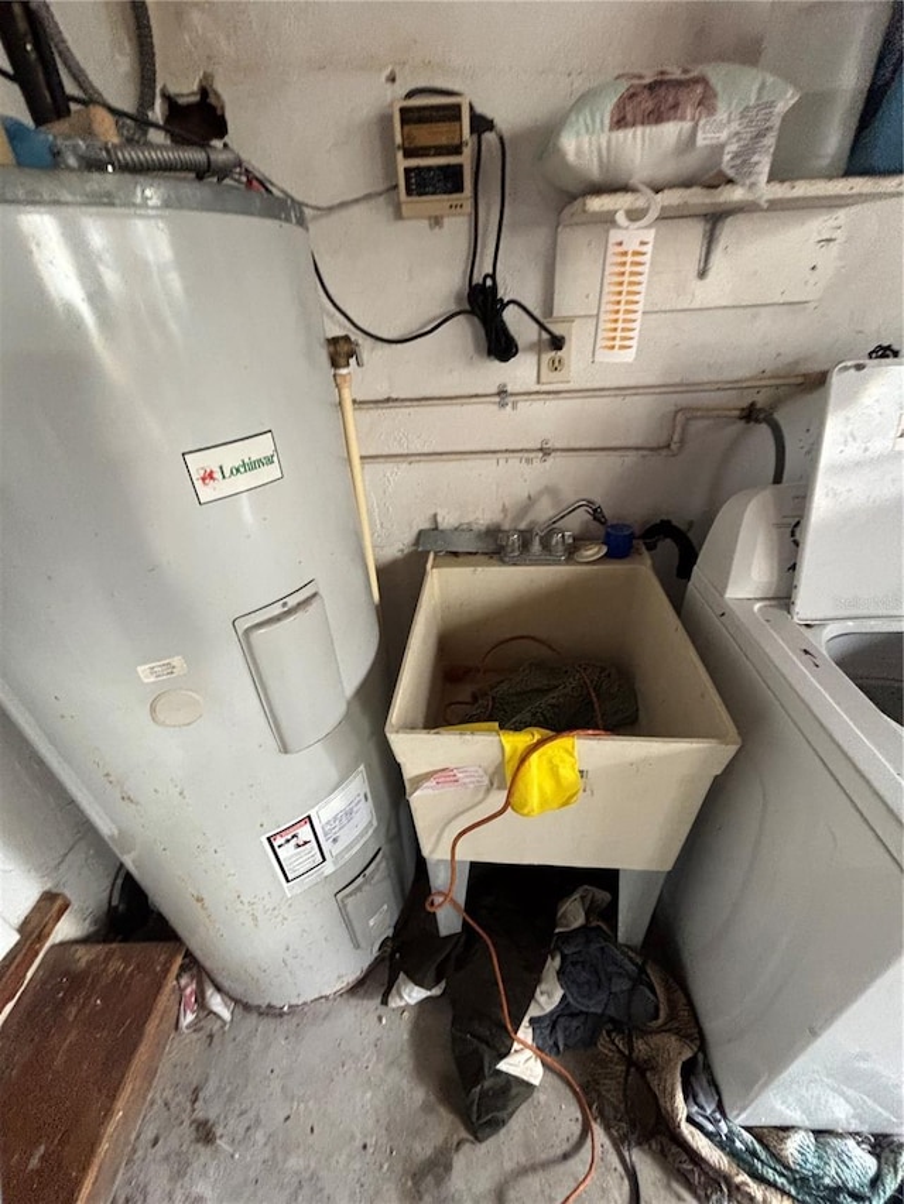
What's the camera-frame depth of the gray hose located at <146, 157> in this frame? 886 millimeters
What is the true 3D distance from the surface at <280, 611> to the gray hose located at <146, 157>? 694 millimeters
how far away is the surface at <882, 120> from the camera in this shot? 1219 millimeters
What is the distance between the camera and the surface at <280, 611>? 1104 millimeters
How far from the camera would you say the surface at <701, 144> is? 1180 millimeters
